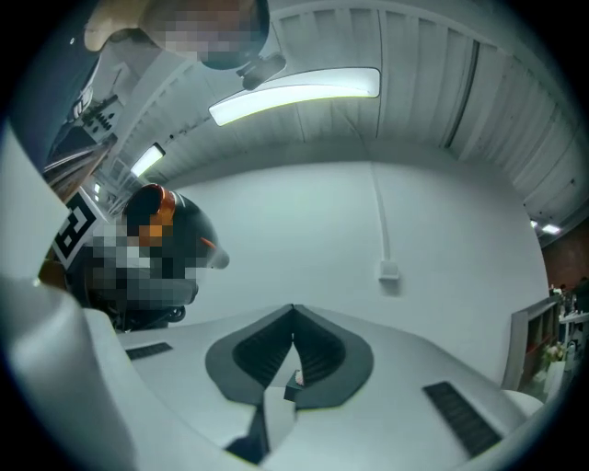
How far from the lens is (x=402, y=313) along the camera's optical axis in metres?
0.496

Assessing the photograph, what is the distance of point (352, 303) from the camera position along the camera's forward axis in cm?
57.7

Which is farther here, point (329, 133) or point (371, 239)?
point (329, 133)

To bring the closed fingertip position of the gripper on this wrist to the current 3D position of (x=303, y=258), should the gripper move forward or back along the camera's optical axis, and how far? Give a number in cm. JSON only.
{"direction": "forward", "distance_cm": 63.0}

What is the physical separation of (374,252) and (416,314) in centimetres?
37.2

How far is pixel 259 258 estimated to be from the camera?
806 mm

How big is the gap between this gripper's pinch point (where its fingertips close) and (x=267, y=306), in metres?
0.656

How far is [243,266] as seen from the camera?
31.79 inches

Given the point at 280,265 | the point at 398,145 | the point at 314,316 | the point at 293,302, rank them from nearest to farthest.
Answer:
the point at 314,316 < the point at 293,302 < the point at 280,265 < the point at 398,145

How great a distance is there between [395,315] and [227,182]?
1.646m

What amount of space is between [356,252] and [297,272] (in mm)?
324

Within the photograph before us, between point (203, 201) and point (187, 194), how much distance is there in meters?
0.507

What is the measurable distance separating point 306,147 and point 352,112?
532 millimetres

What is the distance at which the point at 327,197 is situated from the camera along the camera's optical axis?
34.76 inches

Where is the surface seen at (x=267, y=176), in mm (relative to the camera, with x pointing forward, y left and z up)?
(1143, 248, 517)

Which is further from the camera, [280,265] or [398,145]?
[398,145]

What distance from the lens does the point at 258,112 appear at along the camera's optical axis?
1024 mm

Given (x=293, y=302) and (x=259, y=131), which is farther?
(x=259, y=131)

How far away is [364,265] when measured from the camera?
63.9 centimetres

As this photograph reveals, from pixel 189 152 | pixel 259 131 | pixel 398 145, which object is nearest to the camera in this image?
pixel 398 145

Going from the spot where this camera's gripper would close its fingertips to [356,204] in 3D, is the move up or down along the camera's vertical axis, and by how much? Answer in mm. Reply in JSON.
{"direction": "up", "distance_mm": 242}

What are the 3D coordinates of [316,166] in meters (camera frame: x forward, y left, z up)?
(1.045, -0.164, 0.552)

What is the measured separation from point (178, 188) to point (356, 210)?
7.791ft

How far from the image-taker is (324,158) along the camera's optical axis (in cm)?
107.2

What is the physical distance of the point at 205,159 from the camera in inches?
62.37

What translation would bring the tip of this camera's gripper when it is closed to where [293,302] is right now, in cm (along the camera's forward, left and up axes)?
(53.8, 0.6, -27.8)

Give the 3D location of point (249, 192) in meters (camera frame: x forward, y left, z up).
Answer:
(1.103, 0.384, 0.357)
